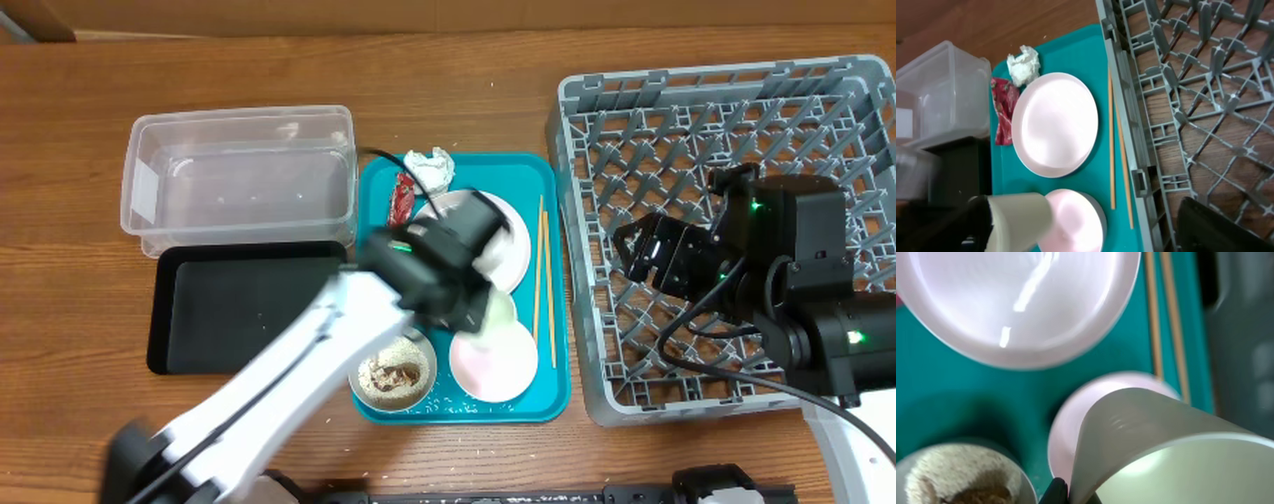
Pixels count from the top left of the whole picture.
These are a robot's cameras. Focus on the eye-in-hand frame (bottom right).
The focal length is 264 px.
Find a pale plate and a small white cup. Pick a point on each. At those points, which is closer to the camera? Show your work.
Pale plate: at (1014, 300), depth ≈ 21.2 cm
Small white cup: at (1191, 463), depth ≈ 12.4 cm
Compare the depths: 12.4 < 21.2
Closer: small white cup
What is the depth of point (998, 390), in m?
0.229
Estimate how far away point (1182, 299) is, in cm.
23.5
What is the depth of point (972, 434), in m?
0.234
